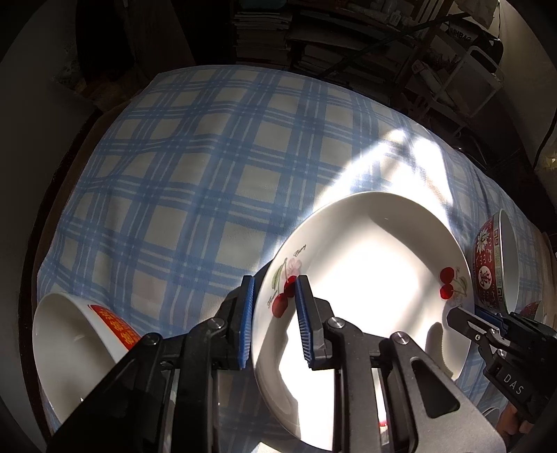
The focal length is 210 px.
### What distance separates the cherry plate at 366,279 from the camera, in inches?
around 5.5 inches

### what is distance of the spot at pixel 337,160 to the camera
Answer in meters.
around 0.172 meters

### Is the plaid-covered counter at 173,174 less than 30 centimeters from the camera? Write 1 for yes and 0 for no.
1

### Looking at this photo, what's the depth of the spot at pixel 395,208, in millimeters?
around 140 millimeters

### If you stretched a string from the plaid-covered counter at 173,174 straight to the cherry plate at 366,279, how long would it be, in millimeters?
around 167 millimeters

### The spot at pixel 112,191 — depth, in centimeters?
around 15.0 centimeters

